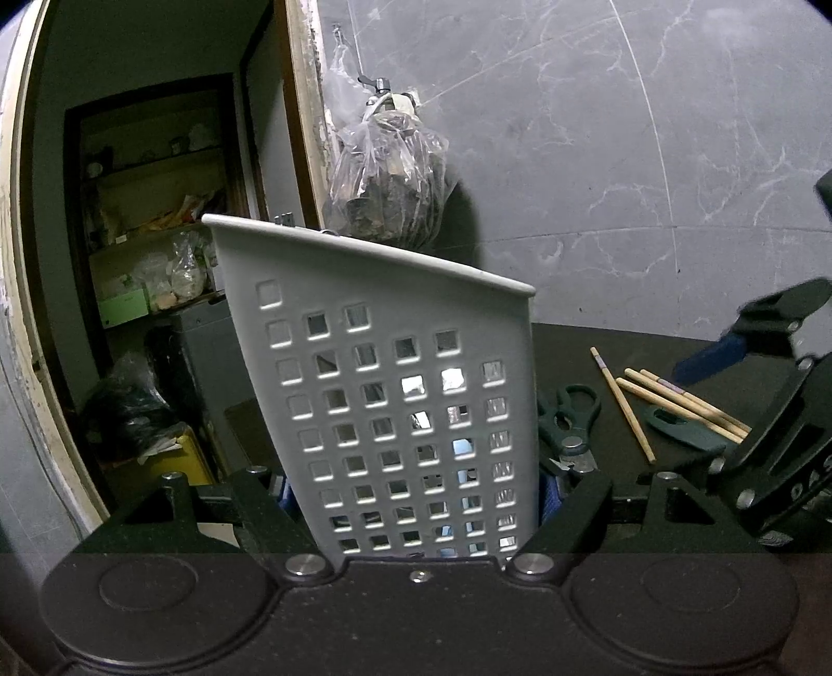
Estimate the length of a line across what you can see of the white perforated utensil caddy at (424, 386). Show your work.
Real size ≈ 7.0 cm
Edge pixels: (254, 390), (534, 385)
Size in the image = √((534 − 254)² + (390 − 385)²) = 280 px
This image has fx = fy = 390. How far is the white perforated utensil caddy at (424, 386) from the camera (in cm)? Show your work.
Depth = focal length × real size ÷ size in the image = 390 × 7.0 ÷ 280 = 9.8 cm
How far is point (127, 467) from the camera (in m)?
1.197
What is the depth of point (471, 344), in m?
0.091
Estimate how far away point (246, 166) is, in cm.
165.1
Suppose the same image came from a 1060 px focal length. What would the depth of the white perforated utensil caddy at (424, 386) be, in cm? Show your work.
Depth = focal length × real size ÷ size in the image = 1060 × 7.0 ÷ 280 = 26.5 cm
